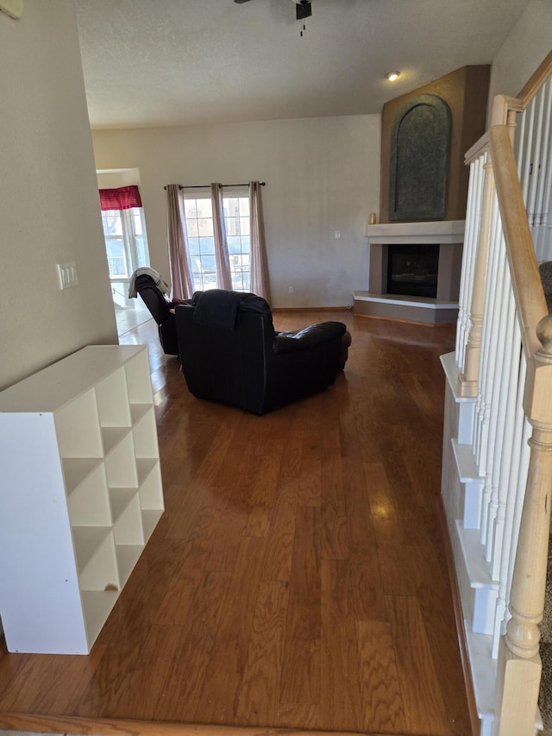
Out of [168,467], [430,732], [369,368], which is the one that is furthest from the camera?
[369,368]

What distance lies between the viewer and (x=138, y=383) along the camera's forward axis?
219cm

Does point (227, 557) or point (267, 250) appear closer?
point (227, 557)

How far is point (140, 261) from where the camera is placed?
841 cm

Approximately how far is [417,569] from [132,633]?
108 centimetres

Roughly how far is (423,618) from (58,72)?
2602mm

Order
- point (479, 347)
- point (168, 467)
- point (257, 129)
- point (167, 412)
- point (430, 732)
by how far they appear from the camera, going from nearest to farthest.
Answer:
point (430, 732), point (479, 347), point (168, 467), point (167, 412), point (257, 129)

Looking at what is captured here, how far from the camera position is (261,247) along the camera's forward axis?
7.46 metres

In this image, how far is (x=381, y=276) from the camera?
712cm

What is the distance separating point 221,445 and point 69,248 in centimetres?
151

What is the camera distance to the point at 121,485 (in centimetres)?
207

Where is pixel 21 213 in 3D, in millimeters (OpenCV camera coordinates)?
(-929, -563, 1763)

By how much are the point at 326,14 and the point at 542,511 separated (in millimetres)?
4246

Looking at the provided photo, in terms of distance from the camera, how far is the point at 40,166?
1907 mm

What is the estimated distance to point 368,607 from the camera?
67.8 inches

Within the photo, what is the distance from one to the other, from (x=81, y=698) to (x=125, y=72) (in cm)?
538

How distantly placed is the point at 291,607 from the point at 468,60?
5769 mm

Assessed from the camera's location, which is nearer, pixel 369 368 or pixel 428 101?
pixel 369 368

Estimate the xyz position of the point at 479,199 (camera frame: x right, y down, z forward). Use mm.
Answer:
(749, -618, 1776)

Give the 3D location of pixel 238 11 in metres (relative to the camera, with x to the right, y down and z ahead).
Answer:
(-0.29, -2.77, 3.76)

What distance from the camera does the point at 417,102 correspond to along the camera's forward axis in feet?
19.7

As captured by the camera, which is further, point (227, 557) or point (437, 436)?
point (437, 436)

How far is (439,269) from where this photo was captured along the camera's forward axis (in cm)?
630
